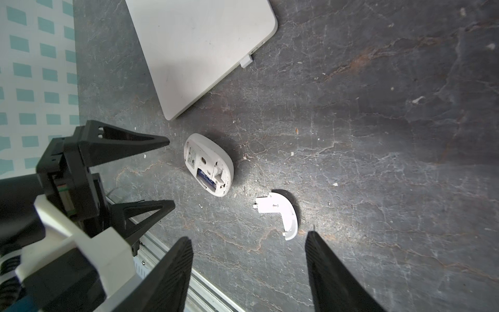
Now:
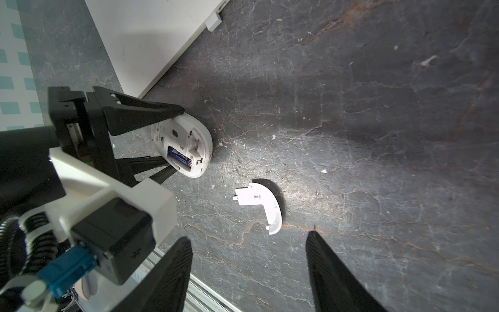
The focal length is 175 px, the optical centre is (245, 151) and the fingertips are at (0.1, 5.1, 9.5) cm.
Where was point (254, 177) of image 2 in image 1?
[273, 187]
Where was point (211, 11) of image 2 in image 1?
[245, 53]
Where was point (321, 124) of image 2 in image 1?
[333, 145]
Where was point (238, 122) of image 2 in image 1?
[261, 140]
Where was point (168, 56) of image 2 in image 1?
[205, 84]
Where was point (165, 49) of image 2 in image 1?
[204, 77]
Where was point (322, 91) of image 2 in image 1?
[334, 118]
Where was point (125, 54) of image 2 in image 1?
[169, 80]
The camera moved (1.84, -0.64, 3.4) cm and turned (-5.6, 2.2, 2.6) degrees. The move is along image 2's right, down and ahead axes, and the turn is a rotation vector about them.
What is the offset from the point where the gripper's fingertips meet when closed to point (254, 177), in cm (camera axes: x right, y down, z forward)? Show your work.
In image 1: (273, 187)
Lens distortion: small
Without the rotation = (273, 187) rotated by (5.6, -2.2, -2.6) degrees = (267, 168)
Shift in x = 267 - 254 = 13 px
Pixels from centre = 267 - 245 = 22 px
Depth = (focal length · move right - pixels from centre · move ahead) / shift = (175 · 1.84 - 22 · 3.4) / 13 = (322 - 74.8) / 13 = 247.2 / 13 = 19.0 cm
Right of the camera ≈ 0.9 cm
Down from the camera ≈ 2.6 cm
Offset = (right, down, depth) - fingertips = (0.9, 2.6, 19.0) - (0.1, 5.1, 9.5) = (0.8, -2.5, 9.5) cm
Is that point where the fingertips would close? no
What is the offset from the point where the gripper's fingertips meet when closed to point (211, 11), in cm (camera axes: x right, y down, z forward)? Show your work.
In image 1: (245, 53)
Lens distortion: small
Without the rotation = (245, 53) rotated by (5.6, -2.2, -2.6) degrees = (233, 29)
Shift in x = 233 - 211 = 22 px
Pixels from centre = 233 - 245 = -12 px
Depth = (focal length · move right - pixels from centre · move ahead) / shift = (175 · 1.84 - (-12) · 3.4) / 22 = (322 - (-40.8)) / 22 = 362.8 / 22 = 16.5 cm
Right of the camera ≈ -3.2 cm
Down from the camera ≈ -12.4 cm
Offset = (right, down, depth) - fingertips = (-3.2, -12.4, 16.5) - (0.1, 5.1, 9.5) = (-3.3, -17.5, 7.0) cm
Is that point where the fingertips would close? no
